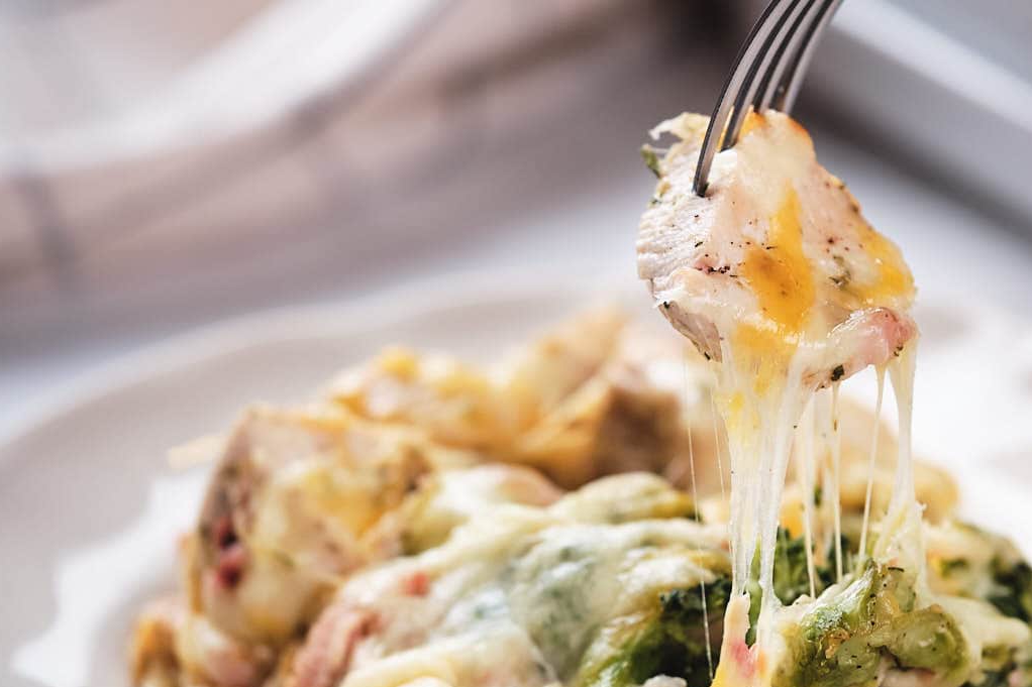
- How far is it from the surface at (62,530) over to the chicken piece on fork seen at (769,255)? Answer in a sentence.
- The direct distance between the surface at (62,530) and the chicken piece on fork seen at (769,255) works out to 7.7 inches.
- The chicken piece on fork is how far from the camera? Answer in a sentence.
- The scene depth at the chicken piece on fork is 14.2 inches.
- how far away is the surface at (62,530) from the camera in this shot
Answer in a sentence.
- Relative to the camera, the surface at (62,530) sits at a depth of 19.1 inches.
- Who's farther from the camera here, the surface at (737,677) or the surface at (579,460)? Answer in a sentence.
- Out of the surface at (737,677) and the surface at (579,460), the one further from the camera is the surface at (579,460).
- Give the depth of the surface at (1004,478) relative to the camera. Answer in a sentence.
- The photo places the surface at (1004,478) at a depth of 19.6 inches.
